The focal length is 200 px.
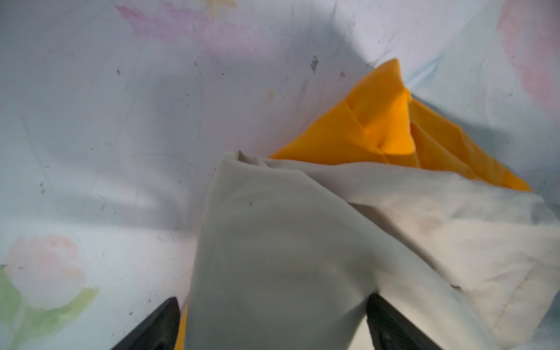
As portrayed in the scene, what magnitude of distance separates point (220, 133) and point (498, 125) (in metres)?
0.238

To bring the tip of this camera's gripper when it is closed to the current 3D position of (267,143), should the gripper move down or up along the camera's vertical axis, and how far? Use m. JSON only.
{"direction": "up", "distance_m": 0.079}

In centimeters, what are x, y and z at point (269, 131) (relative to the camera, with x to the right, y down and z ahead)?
(-0.3, -3.5, 13.0)

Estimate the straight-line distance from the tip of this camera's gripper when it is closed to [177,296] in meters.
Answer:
0.082

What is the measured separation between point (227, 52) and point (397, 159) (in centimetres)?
11.7

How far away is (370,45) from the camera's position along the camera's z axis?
0.134 metres

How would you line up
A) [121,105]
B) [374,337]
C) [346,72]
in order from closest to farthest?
[374,337] → [121,105] → [346,72]

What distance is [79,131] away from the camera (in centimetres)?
10.8

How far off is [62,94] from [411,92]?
220 millimetres

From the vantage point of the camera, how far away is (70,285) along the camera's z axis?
4.79 inches

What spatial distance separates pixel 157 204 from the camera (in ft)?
0.406

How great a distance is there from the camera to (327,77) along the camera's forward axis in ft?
0.431

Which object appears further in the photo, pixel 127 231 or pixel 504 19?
pixel 504 19

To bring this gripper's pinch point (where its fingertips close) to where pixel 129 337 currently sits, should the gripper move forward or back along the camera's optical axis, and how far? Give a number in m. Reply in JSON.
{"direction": "back", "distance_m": 0.027}

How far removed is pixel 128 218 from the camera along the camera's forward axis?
0.399 feet

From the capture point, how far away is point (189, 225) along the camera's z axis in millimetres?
130

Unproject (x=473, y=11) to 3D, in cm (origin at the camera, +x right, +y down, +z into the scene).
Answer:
(14.8, -12.3, 14.6)

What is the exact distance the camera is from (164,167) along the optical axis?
12.1 cm

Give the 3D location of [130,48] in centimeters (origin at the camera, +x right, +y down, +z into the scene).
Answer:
(-7.7, -7.1, 10.6)

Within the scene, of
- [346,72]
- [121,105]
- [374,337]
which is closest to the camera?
[374,337]

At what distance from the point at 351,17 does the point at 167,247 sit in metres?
0.184

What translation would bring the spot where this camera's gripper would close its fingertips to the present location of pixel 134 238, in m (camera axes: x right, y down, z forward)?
(-0.087, -0.022, 0.030)

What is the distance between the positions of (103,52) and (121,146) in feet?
0.149

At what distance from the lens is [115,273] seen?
12.6cm

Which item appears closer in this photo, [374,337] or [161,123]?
[374,337]

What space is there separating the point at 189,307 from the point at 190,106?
101 millimetres

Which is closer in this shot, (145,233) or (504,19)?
(145,233)
